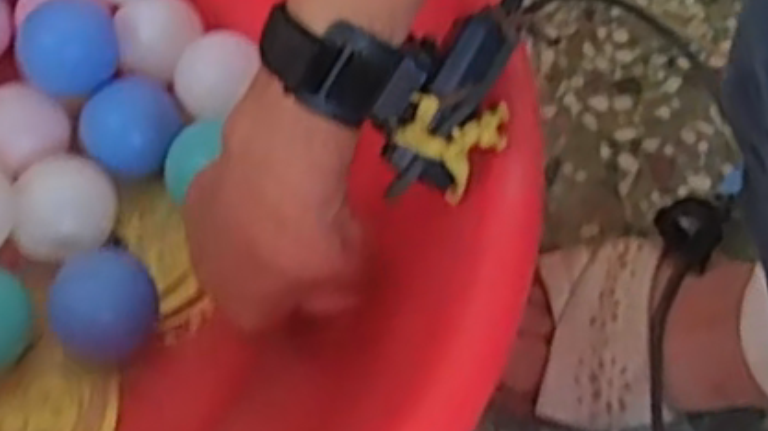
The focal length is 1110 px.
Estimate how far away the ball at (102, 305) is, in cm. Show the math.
Endpoints: (102, 247), (102, 365)
Physical span ≈ 5.8 cm
Span in pixels = 365 - 247 = 118 px
Distance from the camera = focal length * physical span / span in pixels = 1110 * 5.8 / 118 = 54.6 cm
